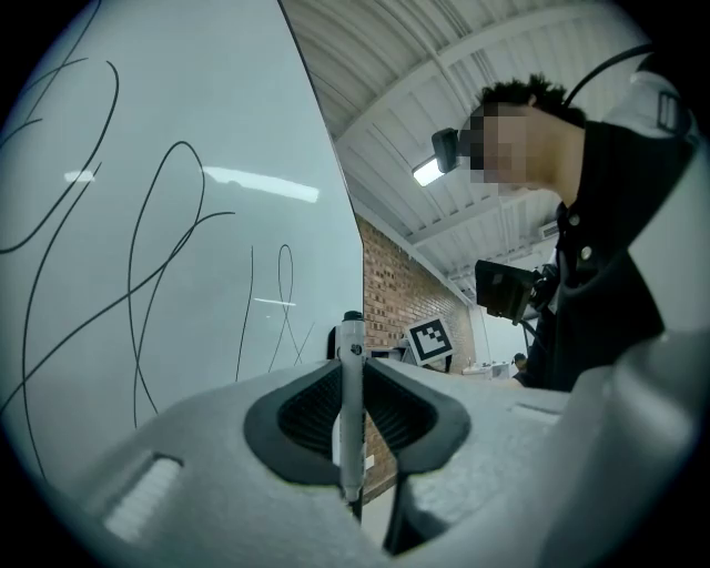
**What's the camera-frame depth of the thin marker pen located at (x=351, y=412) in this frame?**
Roughly 9.6 centimetres.

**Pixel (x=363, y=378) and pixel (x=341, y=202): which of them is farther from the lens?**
Pixel (x=341, y=202).

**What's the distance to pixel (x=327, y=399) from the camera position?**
Roughly 8.6 centimetres.

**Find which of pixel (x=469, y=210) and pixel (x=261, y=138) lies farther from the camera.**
Pixel (x=469, y=210).

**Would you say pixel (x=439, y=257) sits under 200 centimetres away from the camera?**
No.

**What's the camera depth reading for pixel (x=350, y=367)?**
Roughly 10.3 centimetres.

